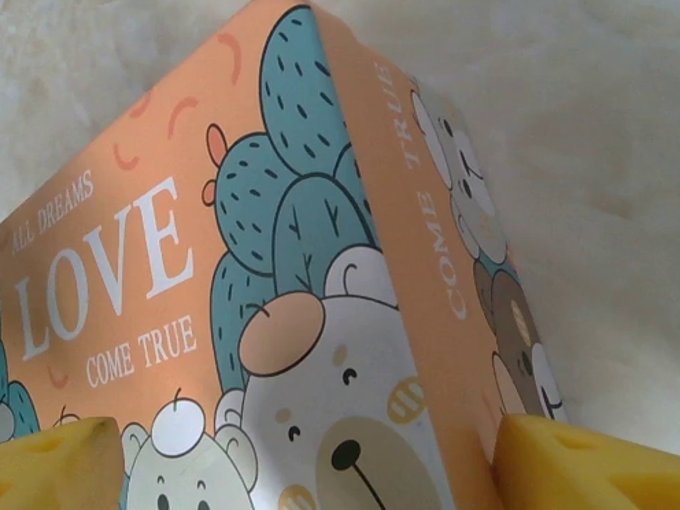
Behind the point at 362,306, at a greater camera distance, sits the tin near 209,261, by 21 mm.
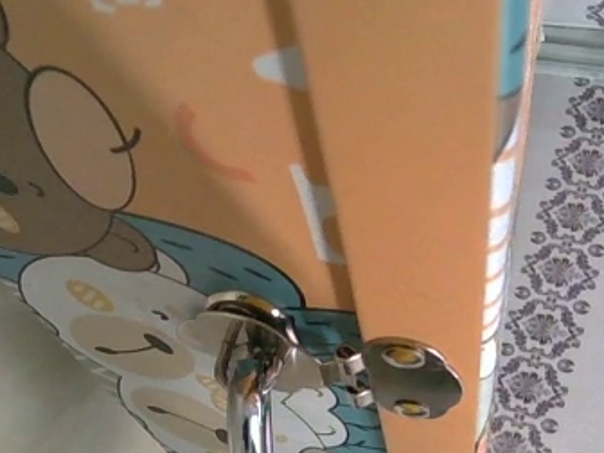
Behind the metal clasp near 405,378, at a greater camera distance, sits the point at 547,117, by 692 mm.
